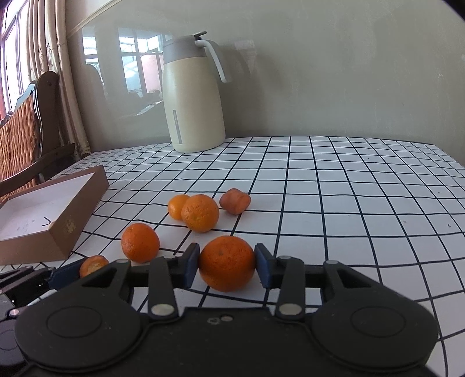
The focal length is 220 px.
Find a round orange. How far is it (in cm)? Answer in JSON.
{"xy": [227, 263], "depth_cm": 11.8}
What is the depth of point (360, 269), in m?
0.15
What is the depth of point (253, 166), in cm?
36.5
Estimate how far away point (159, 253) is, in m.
0.21
